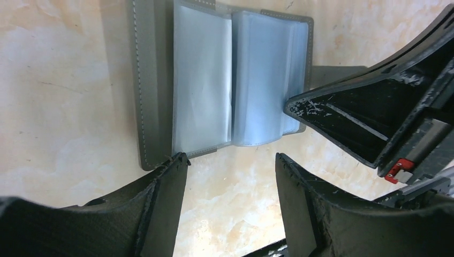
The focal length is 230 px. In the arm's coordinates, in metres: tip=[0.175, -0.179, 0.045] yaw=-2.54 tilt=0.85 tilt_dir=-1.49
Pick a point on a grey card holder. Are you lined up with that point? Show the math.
Grey card holder: at (197, 67)
Where the gripper would land, going straight down: (214, 150)
Offset right in the picture ≈ -0.016 m
Offset up in the picture ≈ 0.058 m
Picture right, in the arm's axes = (cos(yaw), sin(yaw)) = (cos(-2.54), sin(-2.54)) = (-0.824, -0.566)
Picture up, in the arm's axes = (-sin(yaw), cos(yaw)) = (0.566, -0.824)
Move = offset right · picture right + offset up · picture up = -0.016 · (-0.824, -0.566) + 0.058 · (0.566, -0.824) = (0.046, -0.039) m
Target = tip + move = (0.175, -0.179) + (0.046, -0.039) = (0.221, -0.218) m
Distance to move = √(0.046² + (-0.039)²) = 0.060 m
Lined up (within 0.02 m)? 0.060 ≥ 0.02, so no
